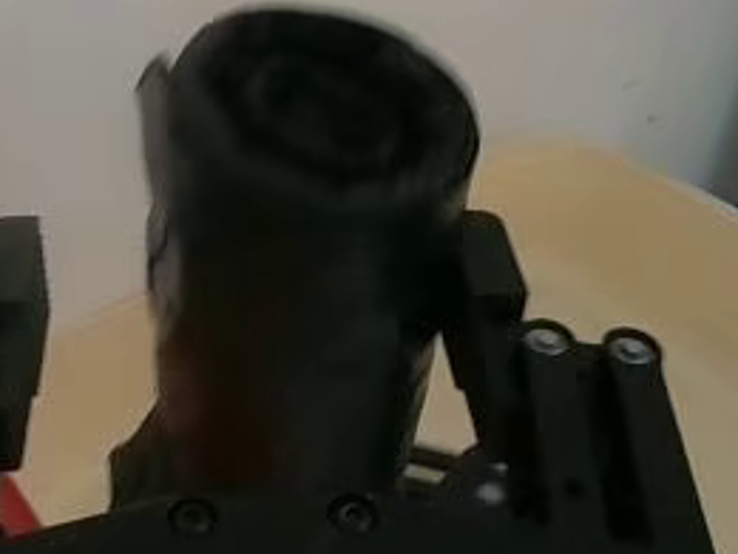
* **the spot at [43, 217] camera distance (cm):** 41.0
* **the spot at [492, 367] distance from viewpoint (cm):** 16.0
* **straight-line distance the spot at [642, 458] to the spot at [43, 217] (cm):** 30.8
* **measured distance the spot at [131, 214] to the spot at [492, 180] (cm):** 23.8
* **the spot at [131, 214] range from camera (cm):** 44.8
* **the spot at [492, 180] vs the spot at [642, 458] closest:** spot at [642, 458]
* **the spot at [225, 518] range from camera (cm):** 11.8
